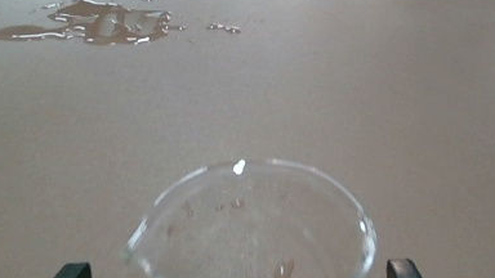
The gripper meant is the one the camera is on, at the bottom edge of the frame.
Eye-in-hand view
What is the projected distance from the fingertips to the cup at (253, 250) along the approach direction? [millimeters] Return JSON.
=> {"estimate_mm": 19}
